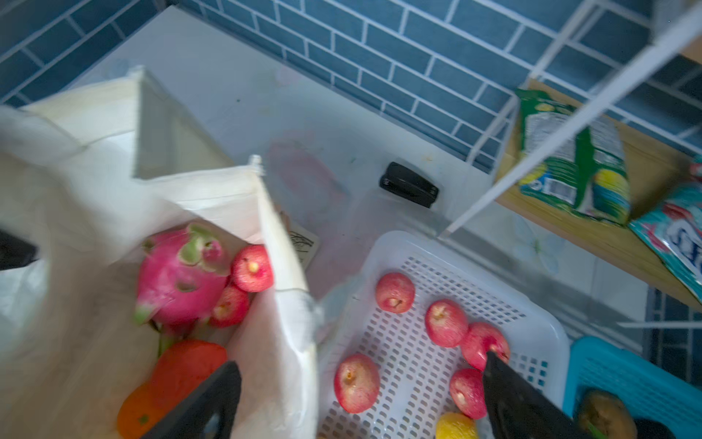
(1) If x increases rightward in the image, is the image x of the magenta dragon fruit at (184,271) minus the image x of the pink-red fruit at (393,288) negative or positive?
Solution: negative
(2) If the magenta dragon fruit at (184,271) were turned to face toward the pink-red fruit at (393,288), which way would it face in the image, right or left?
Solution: right
